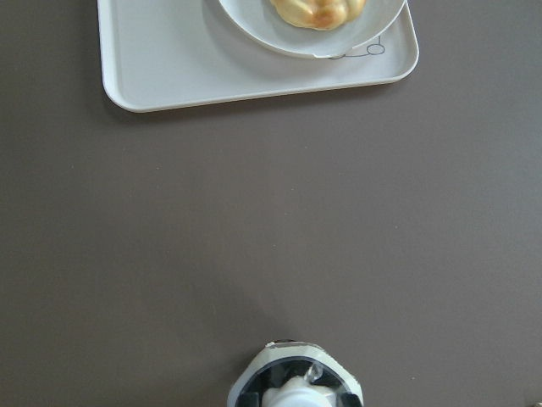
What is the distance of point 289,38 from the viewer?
0.392 m

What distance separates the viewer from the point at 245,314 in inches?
13.64

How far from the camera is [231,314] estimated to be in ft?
1.135

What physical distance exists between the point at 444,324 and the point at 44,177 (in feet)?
1.269

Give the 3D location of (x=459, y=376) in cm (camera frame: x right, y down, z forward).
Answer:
(16.4, 15.0, 34.4)

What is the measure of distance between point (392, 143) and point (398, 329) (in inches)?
6.82

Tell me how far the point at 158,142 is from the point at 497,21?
37.4cm

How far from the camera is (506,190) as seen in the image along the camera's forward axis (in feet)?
1.243

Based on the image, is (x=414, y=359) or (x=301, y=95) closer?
(x=414, y=359)

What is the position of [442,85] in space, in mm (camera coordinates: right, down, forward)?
(173, -122, 398)

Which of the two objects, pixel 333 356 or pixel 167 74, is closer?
pixel 333 356

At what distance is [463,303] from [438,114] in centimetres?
18.3

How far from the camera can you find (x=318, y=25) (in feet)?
1.240

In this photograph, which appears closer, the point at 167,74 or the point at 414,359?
the point at 414,359

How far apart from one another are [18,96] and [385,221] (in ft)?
1.213

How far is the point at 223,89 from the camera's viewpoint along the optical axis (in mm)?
384

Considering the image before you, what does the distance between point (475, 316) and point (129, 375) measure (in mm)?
308

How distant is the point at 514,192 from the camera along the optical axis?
37.9cm

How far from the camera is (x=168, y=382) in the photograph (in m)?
0.333

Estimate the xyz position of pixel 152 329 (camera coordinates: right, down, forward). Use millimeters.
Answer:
(-103, 107, 341)

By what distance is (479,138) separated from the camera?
0.388 m
